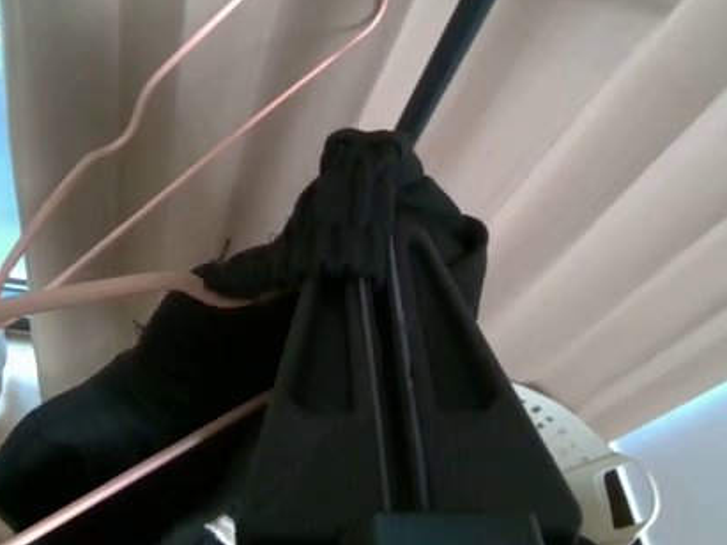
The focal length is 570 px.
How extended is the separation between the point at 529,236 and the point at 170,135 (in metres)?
0.500

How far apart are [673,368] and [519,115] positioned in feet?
2.665

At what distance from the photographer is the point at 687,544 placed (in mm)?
1280

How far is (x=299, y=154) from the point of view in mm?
648

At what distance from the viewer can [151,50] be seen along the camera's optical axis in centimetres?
53.5

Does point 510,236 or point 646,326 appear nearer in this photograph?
point 510,236

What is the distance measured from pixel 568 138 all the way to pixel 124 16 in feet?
1.646

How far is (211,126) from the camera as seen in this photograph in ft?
1.985

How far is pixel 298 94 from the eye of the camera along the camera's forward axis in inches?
22.60

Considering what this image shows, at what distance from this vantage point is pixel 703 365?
119.1 cm

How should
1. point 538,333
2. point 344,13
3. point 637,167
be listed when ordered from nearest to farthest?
point 344,13, point 637,167, point 538,333

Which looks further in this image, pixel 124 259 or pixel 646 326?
pixel 646 326

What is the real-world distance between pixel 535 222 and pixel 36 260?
0.679 m

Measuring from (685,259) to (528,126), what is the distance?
40.1 centimetres

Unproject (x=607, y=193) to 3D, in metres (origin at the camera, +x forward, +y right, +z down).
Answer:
(0.744, 0.310, -0.102)

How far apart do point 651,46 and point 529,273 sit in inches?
15.08

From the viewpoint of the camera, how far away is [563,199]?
753mm

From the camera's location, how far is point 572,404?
132.6 centimetres

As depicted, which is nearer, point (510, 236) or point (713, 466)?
point (510, 236)

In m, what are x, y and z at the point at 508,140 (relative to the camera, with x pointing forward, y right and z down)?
(0.662, 0.165, -0.152)

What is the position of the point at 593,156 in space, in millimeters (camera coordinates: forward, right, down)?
(695, 274, -140)

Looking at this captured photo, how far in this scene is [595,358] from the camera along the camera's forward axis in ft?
3.773

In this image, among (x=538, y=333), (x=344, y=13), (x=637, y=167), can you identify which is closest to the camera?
(x=344, y=13)
